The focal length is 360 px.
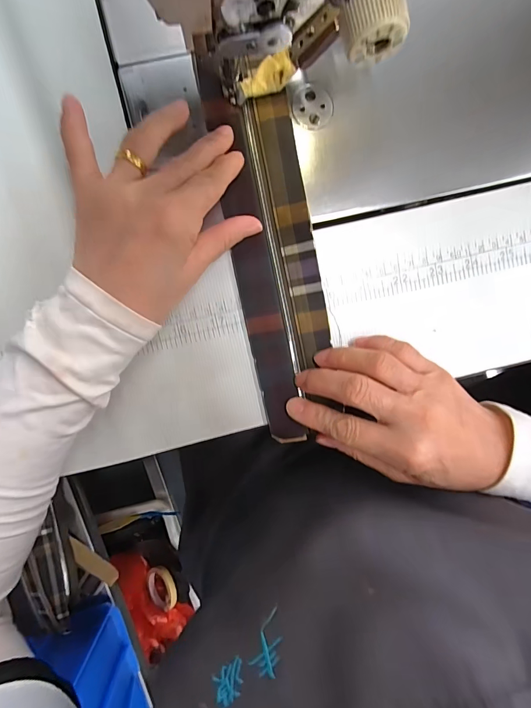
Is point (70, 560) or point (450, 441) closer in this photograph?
point (450, 441)

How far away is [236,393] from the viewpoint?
0.798 feet

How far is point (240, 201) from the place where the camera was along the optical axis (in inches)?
8.96

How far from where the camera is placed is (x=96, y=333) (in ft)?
0.597

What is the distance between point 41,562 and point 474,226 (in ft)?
1.928

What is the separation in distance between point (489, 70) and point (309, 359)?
26.8 cm

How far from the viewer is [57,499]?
480 mm

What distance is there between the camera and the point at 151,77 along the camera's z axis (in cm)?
22.5

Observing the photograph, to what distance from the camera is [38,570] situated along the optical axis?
45.1 cm

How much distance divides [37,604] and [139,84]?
1.867 ft

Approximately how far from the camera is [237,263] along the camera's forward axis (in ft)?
0.771

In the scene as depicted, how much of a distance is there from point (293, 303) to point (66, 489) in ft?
1.449

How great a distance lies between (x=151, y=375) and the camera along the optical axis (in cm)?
23.6

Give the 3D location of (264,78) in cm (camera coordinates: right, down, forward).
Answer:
(-0.1, -16.3, 21.3)

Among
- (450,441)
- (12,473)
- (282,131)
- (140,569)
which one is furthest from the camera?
(140,569)

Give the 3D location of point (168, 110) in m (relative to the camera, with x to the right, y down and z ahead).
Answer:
(-0.054, -0.135, 0.200)

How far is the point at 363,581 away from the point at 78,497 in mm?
456

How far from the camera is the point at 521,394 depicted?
3.315 ft

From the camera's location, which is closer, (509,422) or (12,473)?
(12,473)

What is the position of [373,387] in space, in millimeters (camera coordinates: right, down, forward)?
(61, 19, 202)

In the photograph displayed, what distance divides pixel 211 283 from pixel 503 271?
0.201 metres

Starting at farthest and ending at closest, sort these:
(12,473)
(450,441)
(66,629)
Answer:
(66,629)
(450,441)
(12,473)

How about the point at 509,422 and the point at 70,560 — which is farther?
the point at 70,560
